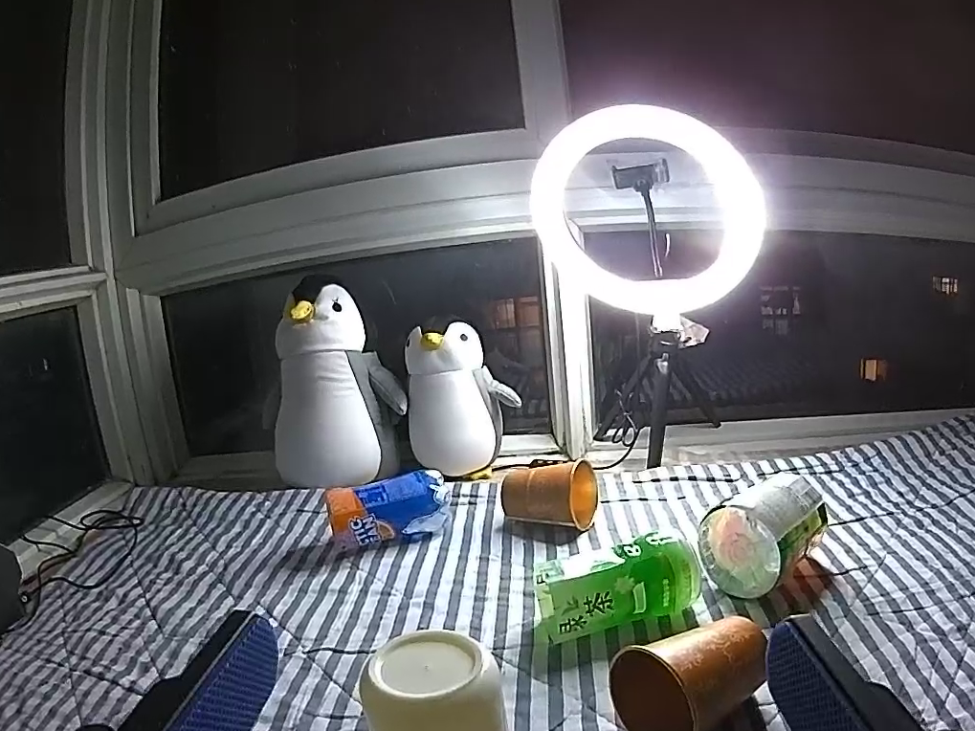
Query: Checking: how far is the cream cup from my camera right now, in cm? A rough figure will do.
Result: ~26 centimetres
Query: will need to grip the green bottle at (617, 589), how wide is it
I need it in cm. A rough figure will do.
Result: ~6 centimetres
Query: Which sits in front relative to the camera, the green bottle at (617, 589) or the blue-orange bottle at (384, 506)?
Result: The green bottle
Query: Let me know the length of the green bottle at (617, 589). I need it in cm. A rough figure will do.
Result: ~13 centimetres
